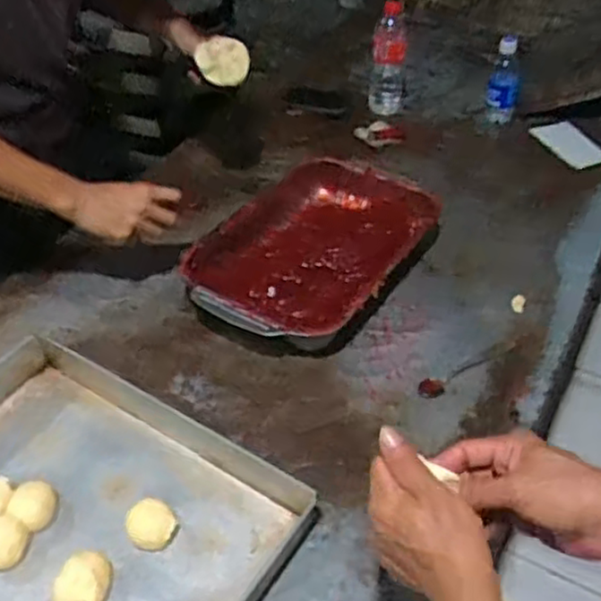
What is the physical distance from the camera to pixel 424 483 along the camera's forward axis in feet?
1.752

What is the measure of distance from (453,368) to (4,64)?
78.5 cm

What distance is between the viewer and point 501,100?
4.864ft

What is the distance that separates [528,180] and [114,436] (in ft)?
3.150

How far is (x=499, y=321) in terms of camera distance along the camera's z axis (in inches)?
40.72

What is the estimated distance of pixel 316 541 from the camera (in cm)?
78.4

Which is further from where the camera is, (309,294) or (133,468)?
(309,294)

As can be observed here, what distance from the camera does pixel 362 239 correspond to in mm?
1230

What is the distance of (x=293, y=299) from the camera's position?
1.013 metres

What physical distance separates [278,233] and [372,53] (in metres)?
0.528

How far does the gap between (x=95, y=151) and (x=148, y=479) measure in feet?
2.128

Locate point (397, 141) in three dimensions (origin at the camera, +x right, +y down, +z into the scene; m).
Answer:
(0.200, -0.328, 1.456)

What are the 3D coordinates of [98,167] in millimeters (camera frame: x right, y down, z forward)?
(-381, -251, 1327)

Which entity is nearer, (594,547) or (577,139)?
(594,547)

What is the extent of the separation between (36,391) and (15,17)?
51.7 centimetres

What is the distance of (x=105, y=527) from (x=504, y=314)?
2.039 ft

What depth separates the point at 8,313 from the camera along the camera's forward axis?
3.395 ft

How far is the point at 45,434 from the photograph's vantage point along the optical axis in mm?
861

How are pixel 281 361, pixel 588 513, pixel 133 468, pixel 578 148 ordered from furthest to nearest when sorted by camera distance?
1. pixel 578 148
2. pixel 281 361
3. pixel 133 468
4. pixel 588 513

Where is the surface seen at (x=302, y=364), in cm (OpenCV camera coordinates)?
(0.2, 8.7, 97.1)

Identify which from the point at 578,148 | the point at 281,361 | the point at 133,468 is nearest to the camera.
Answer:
the point at 133,468

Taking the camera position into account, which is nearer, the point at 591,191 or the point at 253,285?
the point at 253,285

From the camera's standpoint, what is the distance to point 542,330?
1.027m
